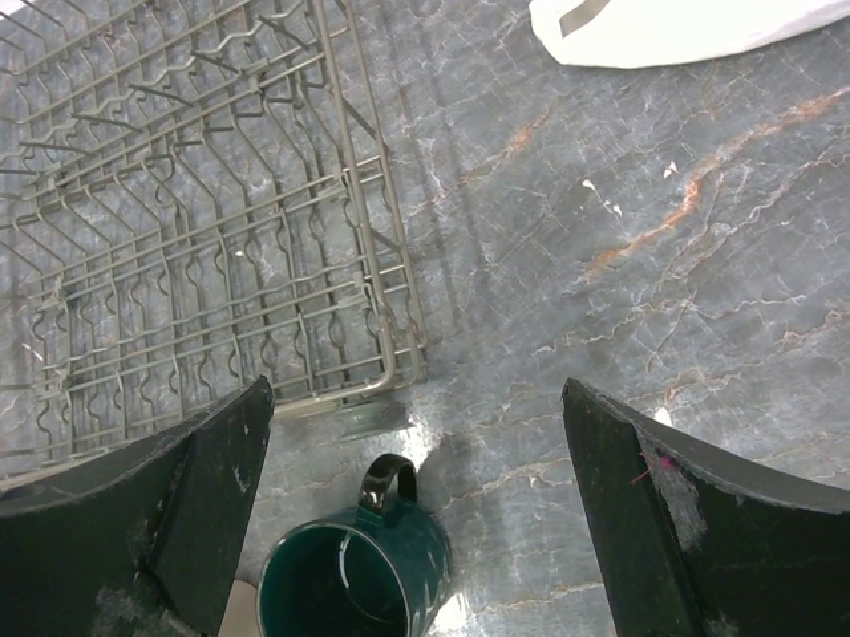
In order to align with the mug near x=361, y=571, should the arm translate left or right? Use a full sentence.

The lateral correction needed for the mug near x=361, y=571 is to the left.

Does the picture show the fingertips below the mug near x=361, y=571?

No.

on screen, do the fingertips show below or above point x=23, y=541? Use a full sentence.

The fingertips appear above point x=23, y=541 in the image.

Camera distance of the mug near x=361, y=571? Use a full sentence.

The camera sees the mug near x=361, y=571 at a depth of 12.8 inches.

